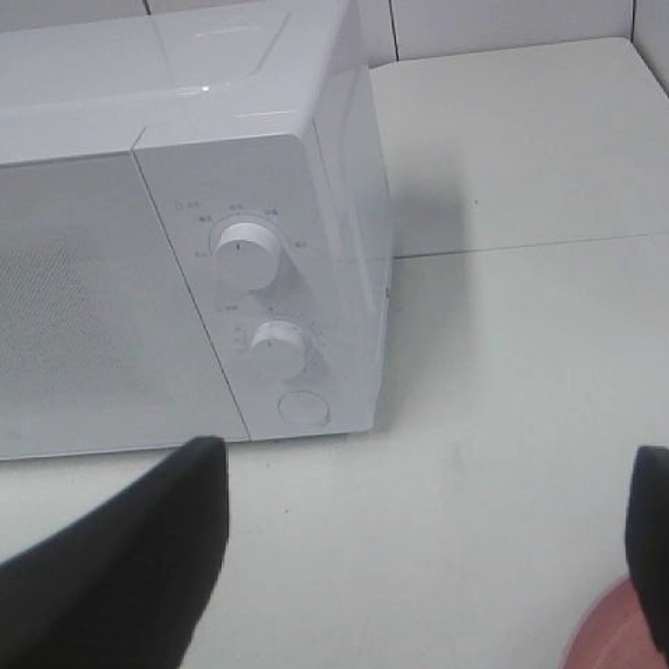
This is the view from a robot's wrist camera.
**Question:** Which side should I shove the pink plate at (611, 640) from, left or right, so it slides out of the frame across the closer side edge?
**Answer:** Left.

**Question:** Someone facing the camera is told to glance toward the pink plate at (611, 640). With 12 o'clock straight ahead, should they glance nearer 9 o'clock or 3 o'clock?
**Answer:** 9 o'clock.

